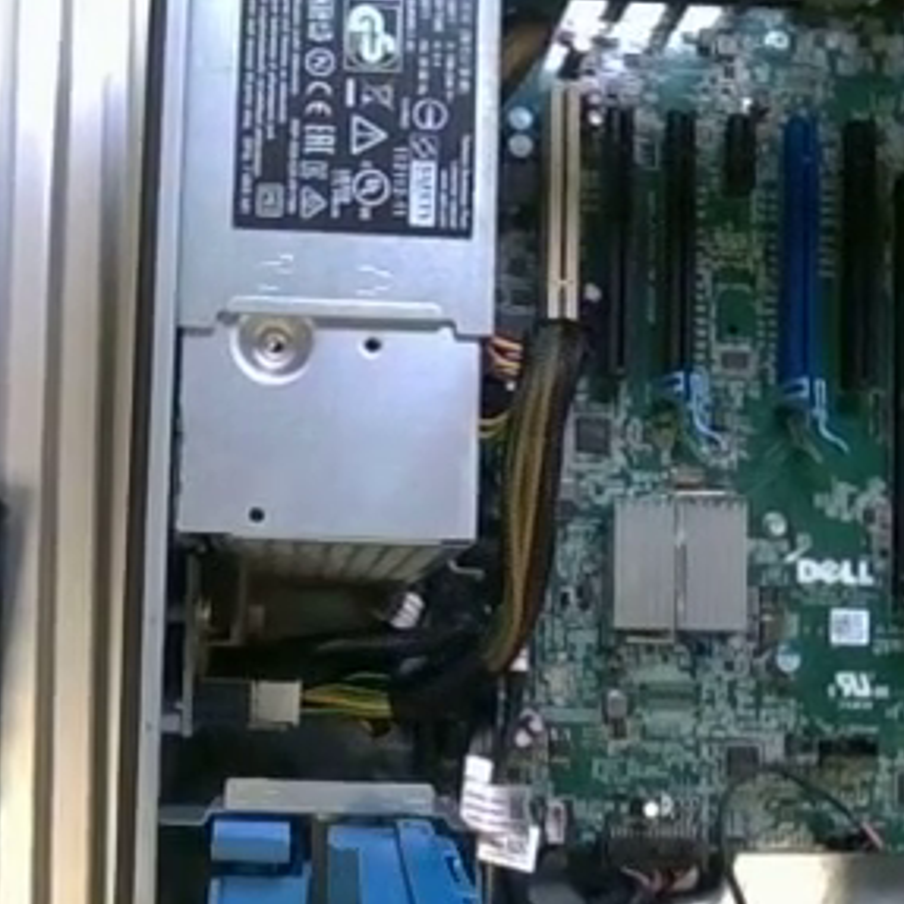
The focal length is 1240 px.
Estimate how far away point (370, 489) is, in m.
0.259
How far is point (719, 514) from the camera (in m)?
0.405
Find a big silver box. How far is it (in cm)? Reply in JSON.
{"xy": [326, 452], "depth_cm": 26.0}
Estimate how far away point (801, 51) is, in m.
0.423
